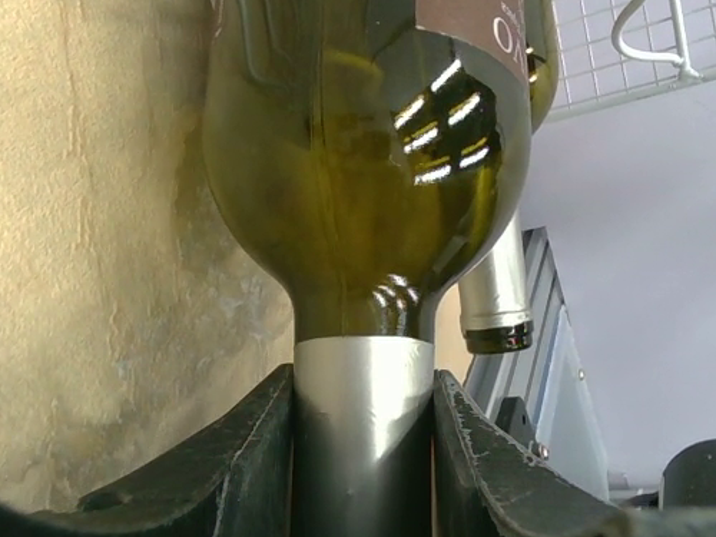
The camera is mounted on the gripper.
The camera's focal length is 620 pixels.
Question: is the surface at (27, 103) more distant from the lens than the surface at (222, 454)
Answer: Yes.

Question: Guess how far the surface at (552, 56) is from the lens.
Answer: 245 millimetres.

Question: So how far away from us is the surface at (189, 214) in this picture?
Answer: 167 millimetres.

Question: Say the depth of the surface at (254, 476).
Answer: 86 millimetres.

